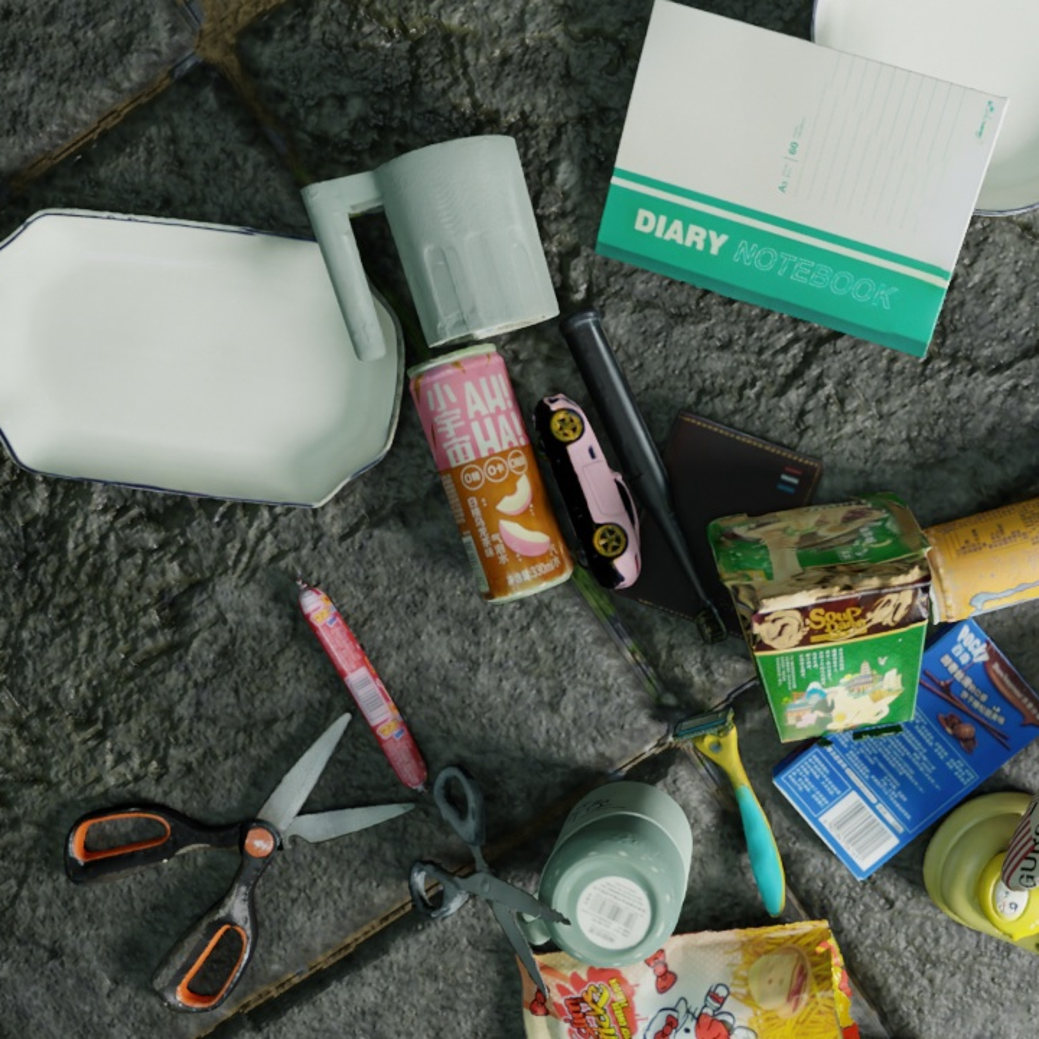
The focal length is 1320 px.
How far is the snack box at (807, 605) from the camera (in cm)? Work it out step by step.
Edges: (816, 504), (816, 737)
Actual span parallel to the image plane ≈ 13.4 cm
Span in pixels = 737 - 504 = 233 px
Depth = focal length × actual span / span in pixels = 1320 × 13.4 / 233 = 75.9 cm
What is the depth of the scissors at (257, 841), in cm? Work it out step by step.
Edges: (161, 999), (415, 805)
Actual span parallel to the image plane ≈ 20.1 cm
Span in pixels = √((415 - 161)² + (999 - 805)²) = 320 px
Depth = focal length × actual span / span in pixels = 1320 × 20.1 / 320 = 82.9 cm
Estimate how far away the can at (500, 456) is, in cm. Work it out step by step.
Edges: (449, 353), (531, 596)
Actual span parallel to the image plane ≈ 15.3 cm
Span in pixels = √((531 - 449)² + (596 - 353)²) = 256 px
Depth = focal length × actual span / span in pixels = 1320 × 15.3 / 256 = 78.9 cm
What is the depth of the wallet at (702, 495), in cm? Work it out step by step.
Edges: (750, 434), (683, 617)
Actual span parallel to the image plane ≈ 11.9 cm
Span in pixels = √((750 - 683)² + (617 - 434)²) = 195 px
Depth = focal length × actual span / span in pixels = 1320 × 11.9 / 195 = 80.6 cm
